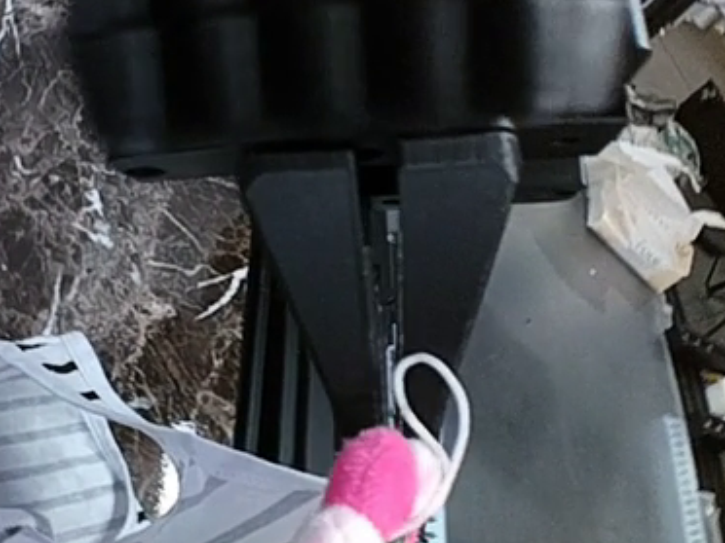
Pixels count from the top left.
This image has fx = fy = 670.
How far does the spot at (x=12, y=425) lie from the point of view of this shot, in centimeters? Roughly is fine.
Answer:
Close to 30cm.
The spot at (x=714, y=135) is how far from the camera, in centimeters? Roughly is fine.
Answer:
It's roughly 346cm from the lens.
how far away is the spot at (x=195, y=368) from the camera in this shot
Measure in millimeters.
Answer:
Around 379mm.
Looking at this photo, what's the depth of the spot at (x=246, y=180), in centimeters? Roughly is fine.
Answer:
11cm from the camera.
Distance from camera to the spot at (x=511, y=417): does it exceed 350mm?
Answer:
Yes
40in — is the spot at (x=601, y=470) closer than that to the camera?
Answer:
Yes
